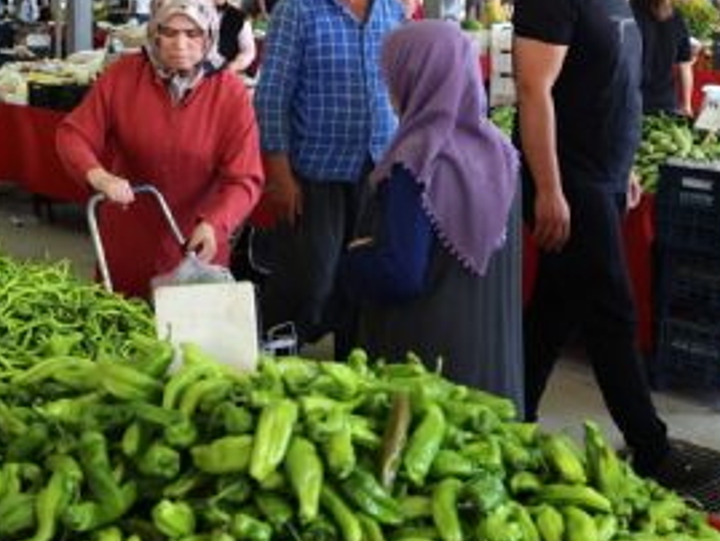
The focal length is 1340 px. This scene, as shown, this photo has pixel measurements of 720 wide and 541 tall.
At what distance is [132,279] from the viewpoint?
3.98 meters

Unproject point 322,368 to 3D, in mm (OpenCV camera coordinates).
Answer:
(-66, 171, 2360)

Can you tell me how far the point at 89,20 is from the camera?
48.9 ft

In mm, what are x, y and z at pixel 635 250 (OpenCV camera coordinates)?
(1228, -91, 6027)

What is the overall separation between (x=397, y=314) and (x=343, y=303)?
298 mm

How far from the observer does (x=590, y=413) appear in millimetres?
5658

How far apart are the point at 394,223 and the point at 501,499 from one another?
1470mm

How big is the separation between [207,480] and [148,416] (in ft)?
0.49

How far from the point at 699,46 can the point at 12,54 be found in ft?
29.3

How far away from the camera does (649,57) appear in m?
7.11

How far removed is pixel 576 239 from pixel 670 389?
1.82m

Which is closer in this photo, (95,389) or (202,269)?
(95,389)

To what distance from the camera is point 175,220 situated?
12.9ft

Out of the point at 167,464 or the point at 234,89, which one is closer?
the point at 167,464

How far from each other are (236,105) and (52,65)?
9.20m

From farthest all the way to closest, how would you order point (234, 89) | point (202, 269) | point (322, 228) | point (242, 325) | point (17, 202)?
point (17, 202) > point (322, 228) > point (234, 89) > point (202, 269) > point (242, 325)

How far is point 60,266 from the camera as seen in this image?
341 cm

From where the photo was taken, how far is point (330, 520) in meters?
1.98

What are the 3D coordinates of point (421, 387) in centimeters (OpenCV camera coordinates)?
(10, 19, 226)

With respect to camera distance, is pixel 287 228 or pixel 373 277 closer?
pixel 373 277

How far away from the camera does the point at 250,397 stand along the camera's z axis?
2.13m

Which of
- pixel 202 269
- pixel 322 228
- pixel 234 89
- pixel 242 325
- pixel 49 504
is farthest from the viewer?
pixel 322 228

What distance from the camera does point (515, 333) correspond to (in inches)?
146
